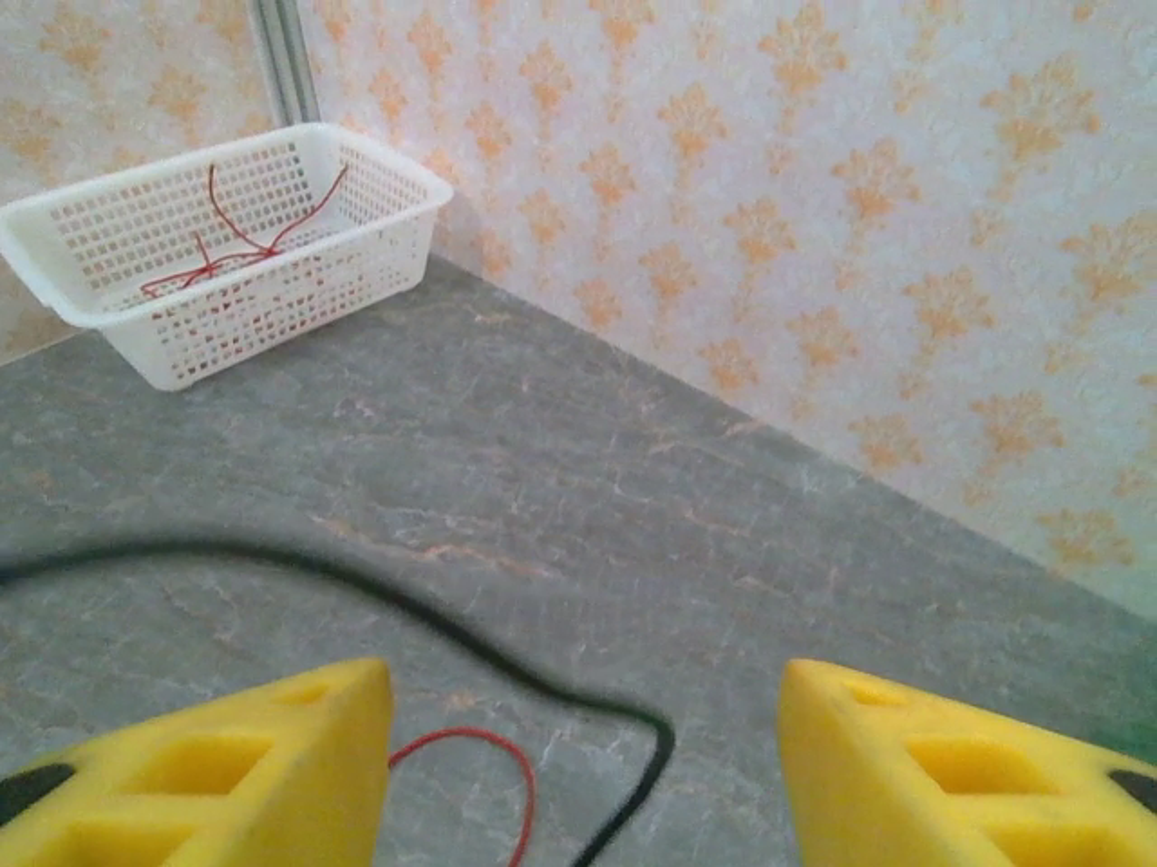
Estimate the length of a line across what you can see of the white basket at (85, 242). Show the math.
Actual size ≈ 33.6 cm
Edge pixels: (50, 308), (450, 195)
Size in the image = √((450 - 50)² + (308 - 195)²) = 416 px
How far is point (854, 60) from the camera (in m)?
0.425
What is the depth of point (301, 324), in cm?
65.5
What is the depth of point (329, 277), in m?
0.634
